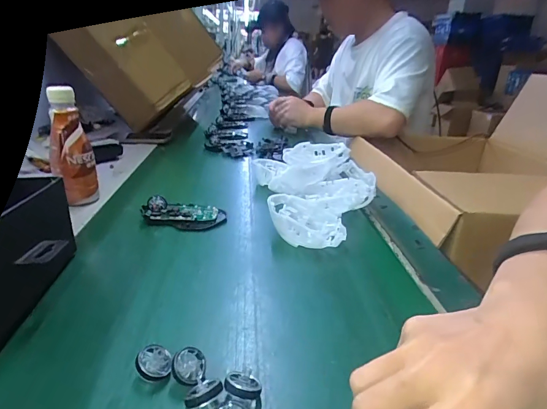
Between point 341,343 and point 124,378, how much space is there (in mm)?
175

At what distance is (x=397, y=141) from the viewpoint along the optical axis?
38.06 inches

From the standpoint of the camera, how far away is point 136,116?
1.129 metres

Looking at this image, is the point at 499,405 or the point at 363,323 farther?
the point at 363,323

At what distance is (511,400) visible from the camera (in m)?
0.173

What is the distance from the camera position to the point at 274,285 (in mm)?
385

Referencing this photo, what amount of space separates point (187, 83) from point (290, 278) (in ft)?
2.724

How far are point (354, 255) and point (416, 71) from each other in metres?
0.882

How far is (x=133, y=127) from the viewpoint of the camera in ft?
3.843

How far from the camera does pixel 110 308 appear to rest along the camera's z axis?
0.354 meters

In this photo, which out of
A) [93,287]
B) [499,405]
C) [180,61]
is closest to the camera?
[499,405]

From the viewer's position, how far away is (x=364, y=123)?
38.07 inches

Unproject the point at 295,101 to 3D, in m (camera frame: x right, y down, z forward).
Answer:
(0.066, -0.303, 1.078)

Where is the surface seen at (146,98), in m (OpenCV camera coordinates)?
(-0.371, -0.310, 1.072)

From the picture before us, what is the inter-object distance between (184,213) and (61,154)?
207 millimetres

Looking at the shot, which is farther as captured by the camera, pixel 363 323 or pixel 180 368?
pixel 363 323

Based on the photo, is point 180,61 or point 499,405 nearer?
point 499,405

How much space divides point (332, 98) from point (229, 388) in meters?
1.364

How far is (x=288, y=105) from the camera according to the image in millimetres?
1050

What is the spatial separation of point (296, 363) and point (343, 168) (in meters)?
0.417

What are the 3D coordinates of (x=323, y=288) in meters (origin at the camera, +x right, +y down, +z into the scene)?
(0.053, 0.090, 0.389)

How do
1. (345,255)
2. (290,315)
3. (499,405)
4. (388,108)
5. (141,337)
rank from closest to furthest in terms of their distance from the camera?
(499,405) → (141,337) → (290,315) → (345,255) → (388,108)

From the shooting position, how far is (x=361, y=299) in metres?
0.376
